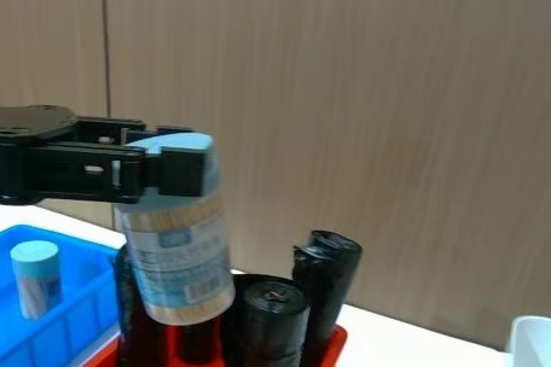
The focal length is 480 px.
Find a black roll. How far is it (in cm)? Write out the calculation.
Location: (140, 360)
Endpoints: (119, 336), (164, 336)
Size in the image = 164 - 119 = 45 px
Real size: about 3.5 cm
Distance = focal length * real size / size in the image = 480 * 3.5 / 45 = 37.3 cm
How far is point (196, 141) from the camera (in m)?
0.21
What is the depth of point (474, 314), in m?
0.55
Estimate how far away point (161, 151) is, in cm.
18.3
